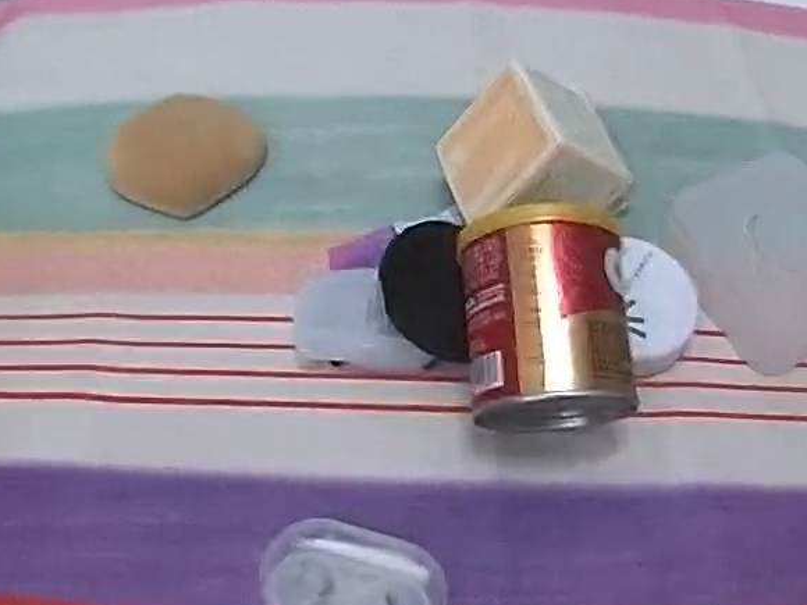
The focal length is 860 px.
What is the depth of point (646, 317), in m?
0.29
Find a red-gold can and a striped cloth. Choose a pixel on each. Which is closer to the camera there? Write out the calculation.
Red-gold can: pixel (547, 321), depth: about 24.6 cm
Striped cloth: pixel (75, 416), depth: about 30.7 cm
Comparison: 24.6 < 30.7
Answer: red-gold can
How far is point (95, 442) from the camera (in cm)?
30.0
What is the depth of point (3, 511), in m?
0.29
